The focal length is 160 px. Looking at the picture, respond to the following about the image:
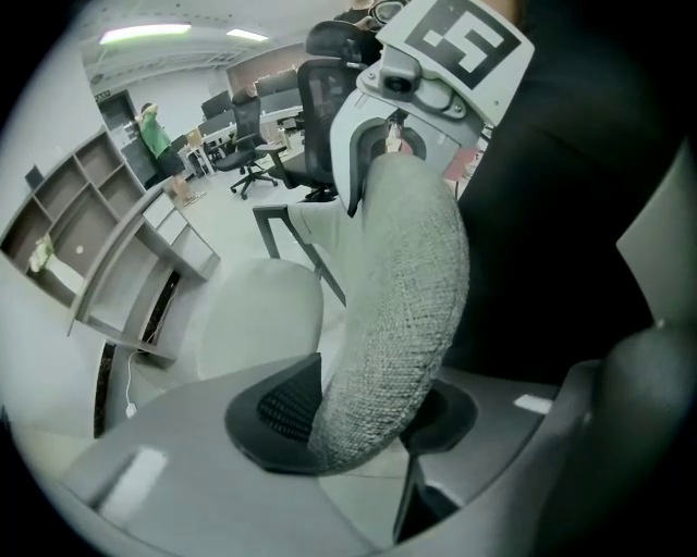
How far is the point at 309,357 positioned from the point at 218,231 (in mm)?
1893

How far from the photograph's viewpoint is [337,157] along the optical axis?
0.433 ft

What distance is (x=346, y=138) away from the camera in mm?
118

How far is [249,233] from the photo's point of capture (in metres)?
1.314

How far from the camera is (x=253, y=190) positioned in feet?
5.732

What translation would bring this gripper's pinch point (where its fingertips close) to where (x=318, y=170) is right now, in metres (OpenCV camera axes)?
(-0.168, -0.648, 0.704)

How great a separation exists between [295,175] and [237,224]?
3.018ft

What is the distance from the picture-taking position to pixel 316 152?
74.6 cm

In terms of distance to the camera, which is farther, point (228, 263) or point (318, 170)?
point (228, 263)

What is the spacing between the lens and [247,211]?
150.2 centimetres

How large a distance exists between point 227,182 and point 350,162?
10.103 feet

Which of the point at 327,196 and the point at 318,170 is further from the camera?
the point at 327,196

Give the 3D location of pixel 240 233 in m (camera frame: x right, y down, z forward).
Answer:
(-0.983, -0.399, 1.326)

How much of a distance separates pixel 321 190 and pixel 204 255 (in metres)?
1.019

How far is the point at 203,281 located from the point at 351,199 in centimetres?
147.5

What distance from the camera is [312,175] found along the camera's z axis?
2.754 ft

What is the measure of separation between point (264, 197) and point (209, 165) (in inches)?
93.29

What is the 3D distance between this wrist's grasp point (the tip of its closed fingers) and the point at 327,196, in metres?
1.246

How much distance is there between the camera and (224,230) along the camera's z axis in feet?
4.540

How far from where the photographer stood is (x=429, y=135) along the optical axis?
100 mm

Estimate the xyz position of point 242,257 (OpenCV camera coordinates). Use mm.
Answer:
(-830, -153, 1166)

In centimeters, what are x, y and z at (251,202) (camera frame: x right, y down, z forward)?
(-107.7, -82.8, 159.5)
